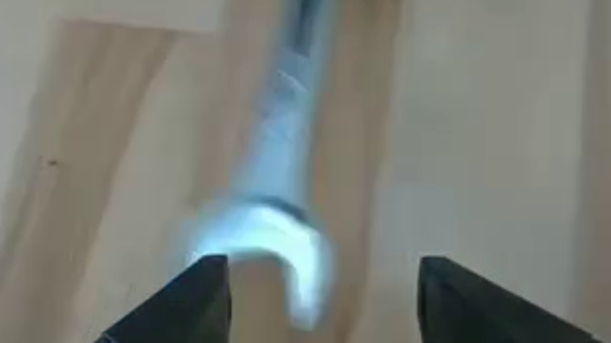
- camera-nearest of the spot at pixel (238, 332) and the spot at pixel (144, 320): The spot at pixel (144, 320).
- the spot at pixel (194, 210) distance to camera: 15.0 centimetres.
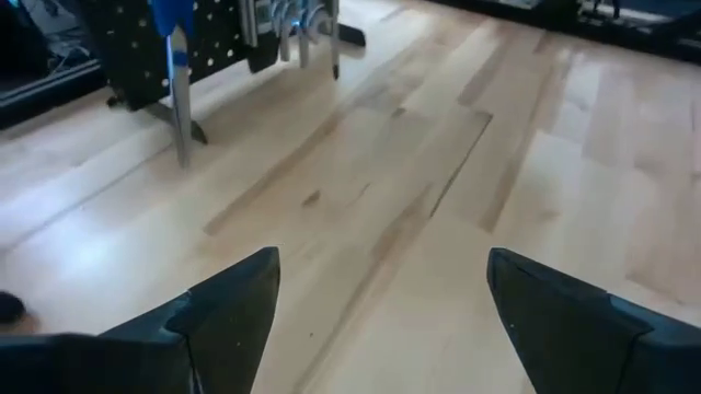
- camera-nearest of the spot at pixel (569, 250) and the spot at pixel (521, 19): The spot at pixel (569, 250).
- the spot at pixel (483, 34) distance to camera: 50.9 centimetres.
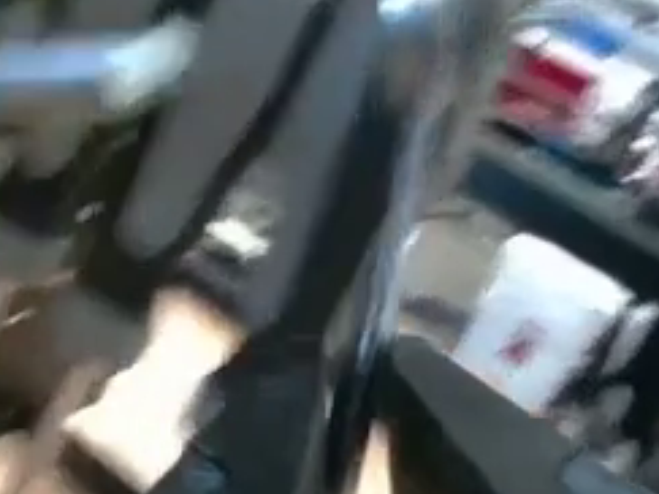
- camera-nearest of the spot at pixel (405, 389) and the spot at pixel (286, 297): The spot at pixel (405, 389).
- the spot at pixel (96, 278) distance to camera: 16.5 centimetres.
